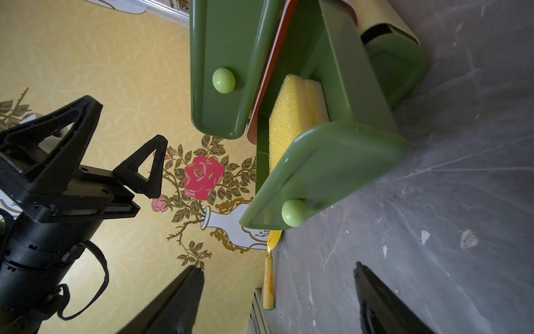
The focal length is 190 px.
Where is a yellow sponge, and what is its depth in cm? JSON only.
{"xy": [299, 110], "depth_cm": 18.6}
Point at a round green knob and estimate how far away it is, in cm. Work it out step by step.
Pixel: (223, 78)
Endpoints: (212, 80), (235, 80)
Size in pixels = 235 - 212 = 23 px
Real size ≈ 2.4 cm
Depth = focal length * real size / size in pixels = 190 * 2.4 / 23 = 19.8 cm
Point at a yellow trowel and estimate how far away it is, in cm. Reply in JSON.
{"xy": [273, 238], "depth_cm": 45.0}
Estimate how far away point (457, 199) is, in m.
0.142
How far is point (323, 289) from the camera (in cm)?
27.1
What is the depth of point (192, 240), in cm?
55.4
